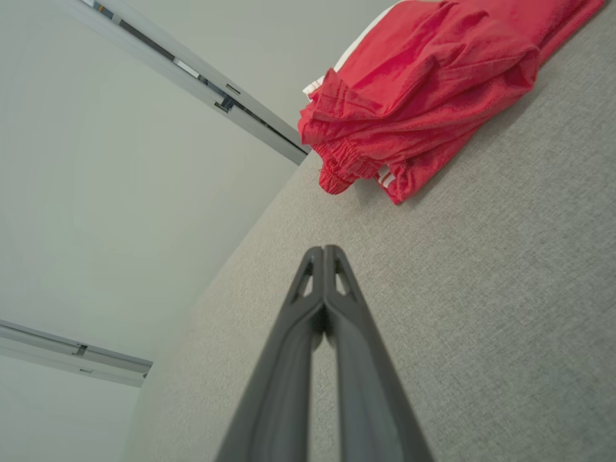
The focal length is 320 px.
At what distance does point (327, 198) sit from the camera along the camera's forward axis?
35.0 cm

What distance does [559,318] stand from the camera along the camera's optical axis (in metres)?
0.14

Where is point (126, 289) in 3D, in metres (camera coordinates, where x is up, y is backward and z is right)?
(-0.188, -1.034, -0.587)

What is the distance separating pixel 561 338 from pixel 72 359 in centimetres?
135.9

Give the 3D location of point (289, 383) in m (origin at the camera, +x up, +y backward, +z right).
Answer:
(-0.030, -0.063, -0.004)

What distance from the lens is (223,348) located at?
1.291 feet

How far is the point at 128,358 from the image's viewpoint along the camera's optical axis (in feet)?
3.95

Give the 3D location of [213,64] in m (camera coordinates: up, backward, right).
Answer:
(0.379, -0.721, -0.214)

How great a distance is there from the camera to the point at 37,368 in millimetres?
956

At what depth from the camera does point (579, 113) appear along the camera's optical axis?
6.83 inches

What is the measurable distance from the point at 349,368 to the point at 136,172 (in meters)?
0.91

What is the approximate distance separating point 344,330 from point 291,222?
1.082ft

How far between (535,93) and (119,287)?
115.0 cm

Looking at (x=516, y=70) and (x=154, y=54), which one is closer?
(x=516, y=70)

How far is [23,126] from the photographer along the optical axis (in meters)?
0.72

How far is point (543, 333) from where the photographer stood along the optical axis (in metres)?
0.15

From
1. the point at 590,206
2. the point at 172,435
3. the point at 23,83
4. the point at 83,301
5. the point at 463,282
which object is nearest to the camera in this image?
the point at 590,206

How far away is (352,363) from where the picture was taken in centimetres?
6.6

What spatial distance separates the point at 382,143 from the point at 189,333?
471 millimetres

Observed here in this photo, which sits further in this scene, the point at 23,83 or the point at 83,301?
the point at 83,301

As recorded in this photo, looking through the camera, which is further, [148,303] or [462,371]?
[148,303]

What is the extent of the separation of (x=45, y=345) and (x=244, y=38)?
116.0 centimetres

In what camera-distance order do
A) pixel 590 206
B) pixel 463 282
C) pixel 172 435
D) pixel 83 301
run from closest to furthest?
1. pixel 590 206
2. pixel 463 282
3. pixel 172 435
4. pixel 83 301
